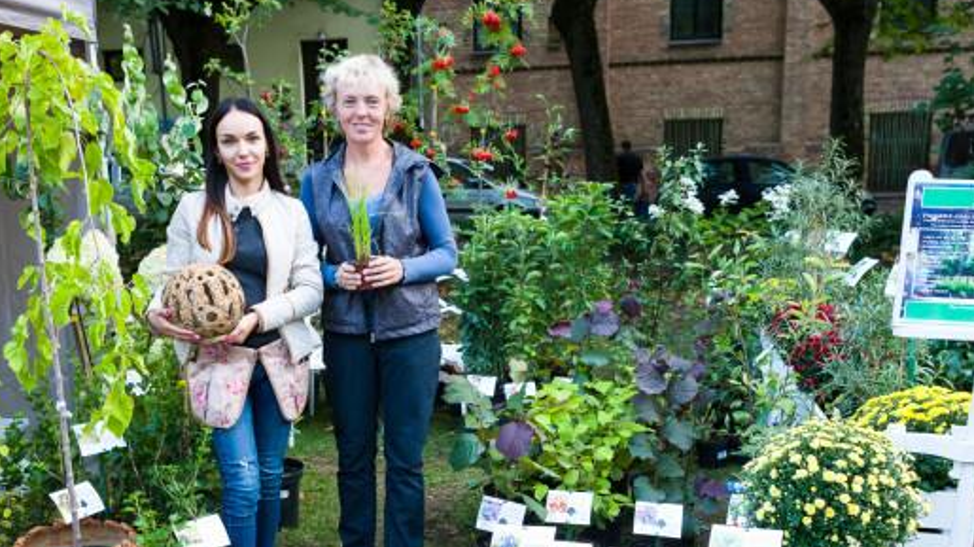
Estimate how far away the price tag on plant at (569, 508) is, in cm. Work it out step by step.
Endpoints: (545, 506), (592, 506)
True span ≈ 15.1 cm
Span in pixels = 592 − 545 = 47 px
Focal length ≈ 910 px
Distance from the camera = focal length × true span ÷ span in pixels = 910 × 15.1 ÷ 47 = 292.4 cm
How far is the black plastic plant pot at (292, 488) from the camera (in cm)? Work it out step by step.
Endpoints: (294, 457), (287, 529)
True span ≈ 31.5 cm
Span in pixels = √((294 − 287)² + (529 − 457)²) = 72 px
Distance from the camera = focal length × true span ÷ span in pixels = 910 × 31.5 ÷ 72 = 398.1 cm
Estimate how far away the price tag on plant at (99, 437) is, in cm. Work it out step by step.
Endpoints: (80, 454), (126, 441)
True span ≈ 16.2 cm
Span in pixels = √((126 − 80)² + (454 − 441)²) = 48 px
Distance from the camera = focal length × true span ÷ span in pixels = 910 × 16.2 ÷ 48 = 307.1 cm
